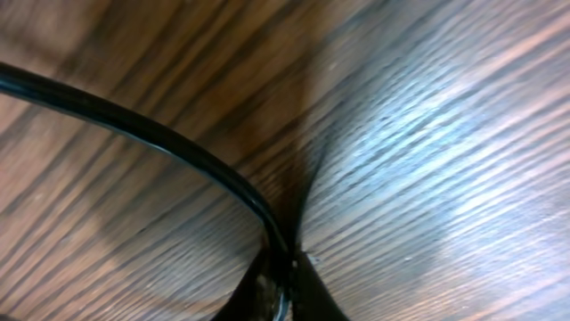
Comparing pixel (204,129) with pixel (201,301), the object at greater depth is pixel (201,301).
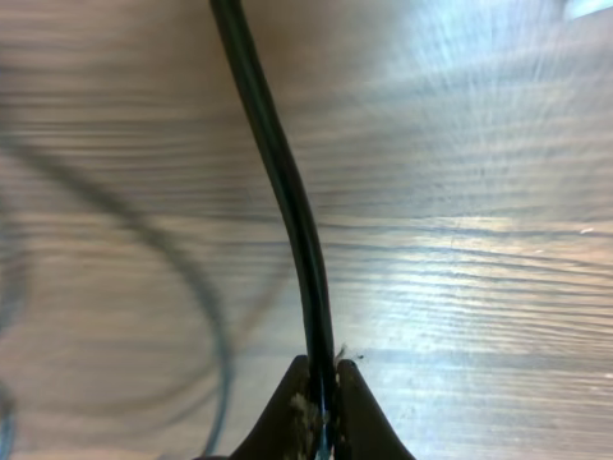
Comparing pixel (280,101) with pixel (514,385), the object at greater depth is pixel (514,385).
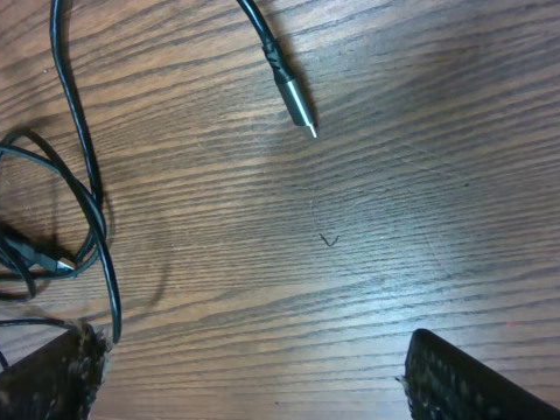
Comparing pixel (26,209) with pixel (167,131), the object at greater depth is pixel (26,209).
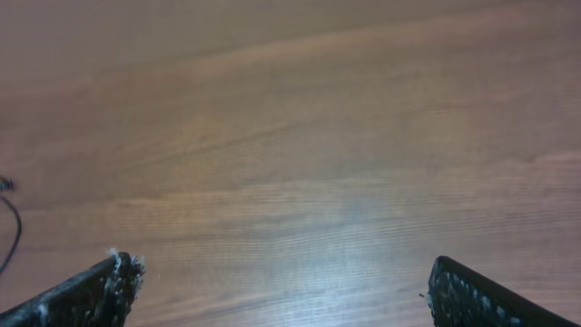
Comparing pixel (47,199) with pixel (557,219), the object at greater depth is pixel (47,199).
